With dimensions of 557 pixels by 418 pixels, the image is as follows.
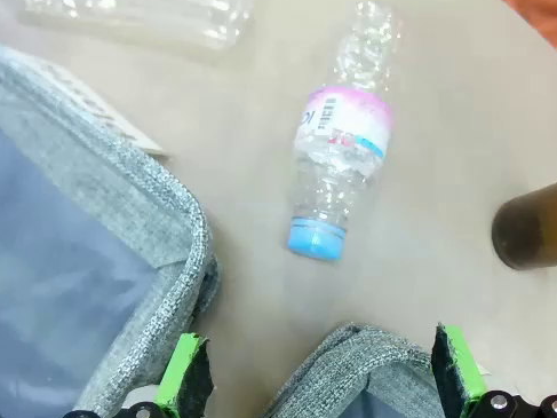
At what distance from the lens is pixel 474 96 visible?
0.294 meters

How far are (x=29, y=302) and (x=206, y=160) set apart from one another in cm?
15.3

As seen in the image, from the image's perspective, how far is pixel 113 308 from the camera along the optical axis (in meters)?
0.241

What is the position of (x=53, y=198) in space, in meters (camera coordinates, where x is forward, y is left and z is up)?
(0.250, 0.151, 0.008)

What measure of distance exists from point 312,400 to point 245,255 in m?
0.112

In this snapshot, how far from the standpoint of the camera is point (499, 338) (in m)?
0.261

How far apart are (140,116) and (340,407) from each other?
220 millimetres

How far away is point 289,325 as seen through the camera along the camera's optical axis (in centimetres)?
25.4

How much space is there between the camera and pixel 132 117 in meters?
0.271

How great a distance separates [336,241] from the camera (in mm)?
235

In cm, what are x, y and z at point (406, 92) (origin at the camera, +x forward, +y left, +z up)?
(28.9, -9.3, 8.7)

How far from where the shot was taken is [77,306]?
239 mm

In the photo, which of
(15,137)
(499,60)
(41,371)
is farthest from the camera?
(499,60)

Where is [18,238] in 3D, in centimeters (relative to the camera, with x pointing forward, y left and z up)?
(24.4, 17.7, -1.8)

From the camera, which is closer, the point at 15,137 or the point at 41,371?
the point at 41,371

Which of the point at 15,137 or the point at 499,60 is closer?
the point at 15,137

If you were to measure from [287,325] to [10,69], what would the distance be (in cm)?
22.3

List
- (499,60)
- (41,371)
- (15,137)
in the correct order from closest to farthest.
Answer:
1. (41,371)
2. (15,137)
3. (499,60)

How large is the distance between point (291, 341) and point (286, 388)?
0.030m

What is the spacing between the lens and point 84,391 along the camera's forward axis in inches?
9.03

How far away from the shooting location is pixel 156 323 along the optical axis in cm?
15.4

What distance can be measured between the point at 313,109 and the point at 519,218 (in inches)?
6.00

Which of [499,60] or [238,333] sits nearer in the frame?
[238,333]
